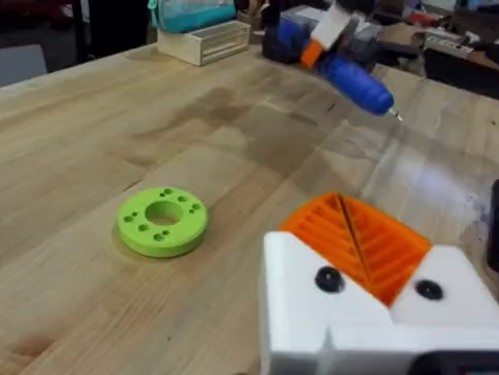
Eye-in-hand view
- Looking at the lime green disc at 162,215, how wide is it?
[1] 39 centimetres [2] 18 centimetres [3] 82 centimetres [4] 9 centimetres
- [4]
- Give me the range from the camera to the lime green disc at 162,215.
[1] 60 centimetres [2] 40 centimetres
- [2]
